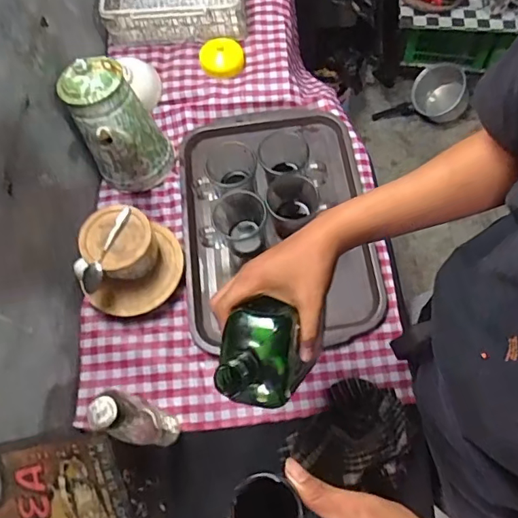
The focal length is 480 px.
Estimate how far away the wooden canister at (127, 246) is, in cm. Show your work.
Opposite edges: (77, 245), (156, 245)
Physical size ≈ 11.7 cm
Apparent size = 156 − 77 = 79 px
Distance from the camera = focal length × physical size / apparent size = 480 × 11.7 / 79 = 71.1 cm
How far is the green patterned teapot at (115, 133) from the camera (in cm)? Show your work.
Opposite edges: (73, 61), (155, 187)
Physical size ≈ 23.8 cm
Apparent size = √((155 − 73)² + (187 − 61)²) = 150 px
Distance from the camera = focal length × physical size / apparent size = 480 × 23.8 / 150 = 76.2 cm
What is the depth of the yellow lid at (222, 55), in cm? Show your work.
Opposite edges: (198, 58), (245, 58)
Physical size ≈ 8.8 cm
Apparent size = 245 − 198 = 47 px
Distance from the camera = focal length × physical size / apparent size = 480 × 8.8 / 47 = 89.9 cm
